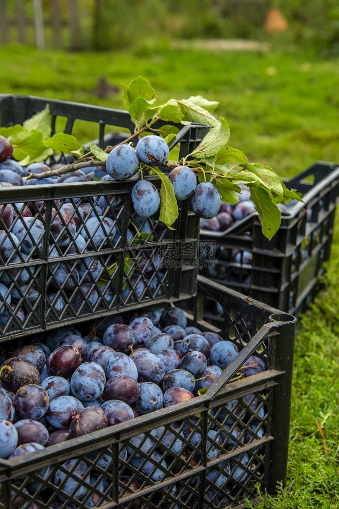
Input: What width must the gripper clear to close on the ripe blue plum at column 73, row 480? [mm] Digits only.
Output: 35
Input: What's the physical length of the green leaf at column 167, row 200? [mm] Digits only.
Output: 69
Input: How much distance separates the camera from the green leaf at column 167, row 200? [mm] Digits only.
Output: 940
